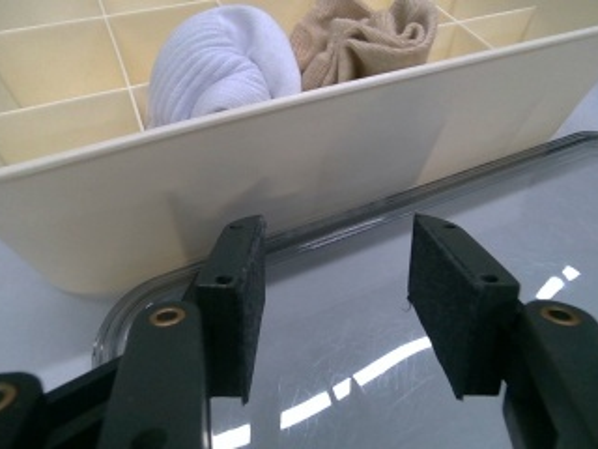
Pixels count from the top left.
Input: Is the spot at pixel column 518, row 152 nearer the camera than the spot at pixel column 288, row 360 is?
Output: no
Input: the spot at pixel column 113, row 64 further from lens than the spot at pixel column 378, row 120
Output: yes
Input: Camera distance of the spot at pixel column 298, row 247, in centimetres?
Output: 18 cm
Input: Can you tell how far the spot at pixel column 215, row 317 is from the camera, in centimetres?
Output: 7 cm
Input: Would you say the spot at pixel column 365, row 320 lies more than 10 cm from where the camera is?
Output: yes
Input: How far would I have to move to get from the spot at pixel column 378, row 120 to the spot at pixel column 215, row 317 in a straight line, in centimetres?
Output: 10 cm
